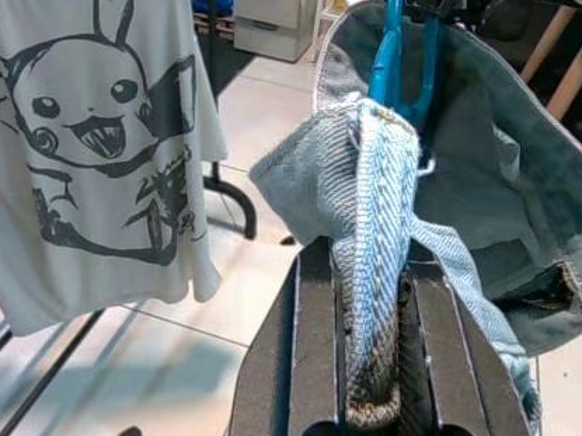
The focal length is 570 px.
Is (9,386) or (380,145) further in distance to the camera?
(9,386)

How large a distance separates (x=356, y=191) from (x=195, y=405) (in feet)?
3.346

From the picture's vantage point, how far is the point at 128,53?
0.695 metres

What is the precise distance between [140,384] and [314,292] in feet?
3.470

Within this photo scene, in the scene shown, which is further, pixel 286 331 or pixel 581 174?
pixel 581 174

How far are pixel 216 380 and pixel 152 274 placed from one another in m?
0.287

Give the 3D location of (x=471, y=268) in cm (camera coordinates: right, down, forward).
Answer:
(4.4, 1.2, 13.8)

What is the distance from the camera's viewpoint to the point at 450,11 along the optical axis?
237 millimetres

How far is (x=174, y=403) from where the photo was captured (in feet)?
3.416

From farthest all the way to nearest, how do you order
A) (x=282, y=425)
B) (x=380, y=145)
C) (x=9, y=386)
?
1. (x=9, y=386)
2. (x=380, y=145)
3. (x=282, y=425)

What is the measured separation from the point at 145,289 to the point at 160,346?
0.251 m

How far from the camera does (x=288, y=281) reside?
8.5 centimetres

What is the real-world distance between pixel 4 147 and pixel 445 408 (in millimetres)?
779

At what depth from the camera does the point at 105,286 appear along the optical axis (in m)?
0.902

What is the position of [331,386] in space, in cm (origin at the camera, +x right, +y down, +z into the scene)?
(0.5, 2.0, 6.9)

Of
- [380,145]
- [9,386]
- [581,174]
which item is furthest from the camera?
[9,386]

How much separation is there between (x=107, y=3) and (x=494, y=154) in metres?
0.548

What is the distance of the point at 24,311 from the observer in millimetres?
892

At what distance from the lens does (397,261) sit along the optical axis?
0.086 metres

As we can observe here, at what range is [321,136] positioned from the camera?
0.347ft

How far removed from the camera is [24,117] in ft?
2.342

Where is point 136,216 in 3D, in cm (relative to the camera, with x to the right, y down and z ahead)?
(-21.8, -0.4, 82.5)
